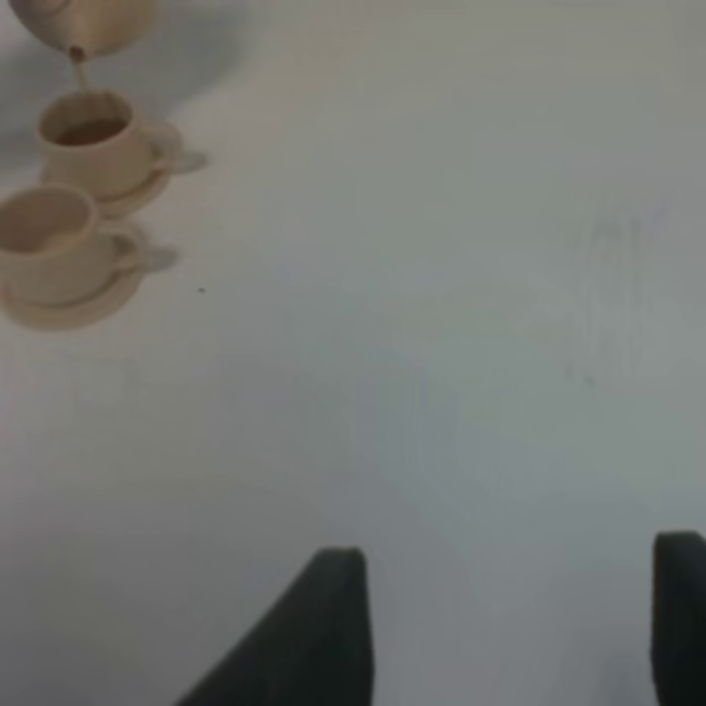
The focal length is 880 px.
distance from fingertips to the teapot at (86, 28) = 43.3 cm
